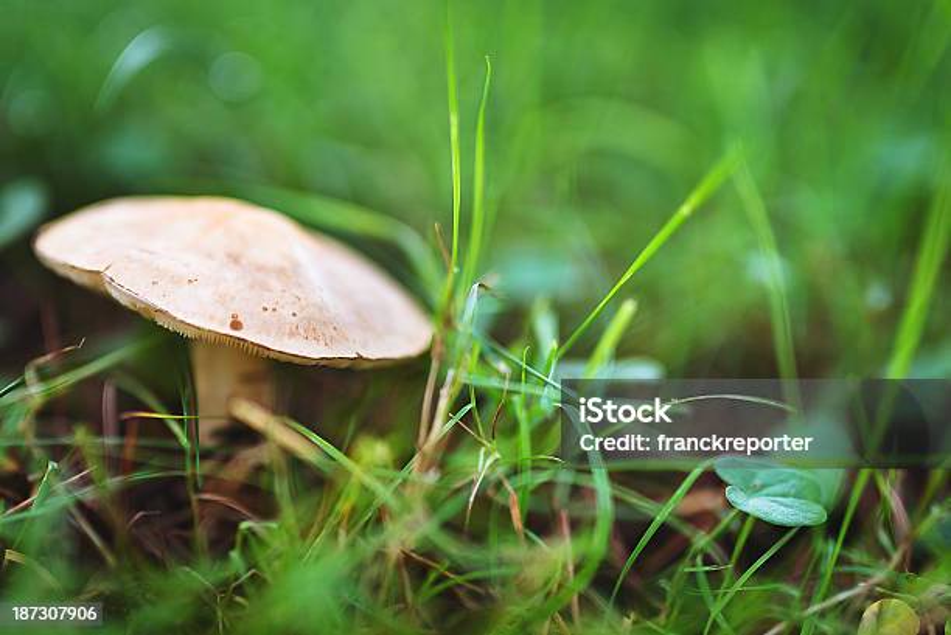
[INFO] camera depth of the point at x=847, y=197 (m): 0.261
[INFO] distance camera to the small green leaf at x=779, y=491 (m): 0.173
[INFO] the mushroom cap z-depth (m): 0.177
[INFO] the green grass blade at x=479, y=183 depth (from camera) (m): 0.184
